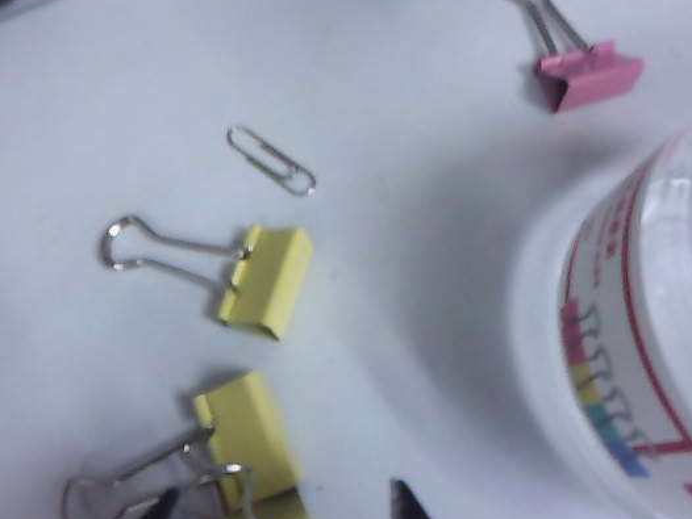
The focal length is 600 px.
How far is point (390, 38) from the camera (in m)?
0.178
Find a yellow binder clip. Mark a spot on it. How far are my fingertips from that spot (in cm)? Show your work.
Where the fingertips would meet: pixel (289, 502), depth ≈ 9.5 cm
Yellow binder clip: pixel (274, 255), depth ≈ 14.2 cm
Forward = object depth - fingertip depth = 14.2 - 9.5 = 4.7 cm
Right of the fingertips ≈ -0.8 cm
Down from the fingertips ≈ -4.0 cm
Straight-line distance = √(forward² + right² + down²) = √(4.7² + (-0.8)² + (-4.0)²) = 6.2 cm
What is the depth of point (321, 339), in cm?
14.5
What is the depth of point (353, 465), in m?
0.136
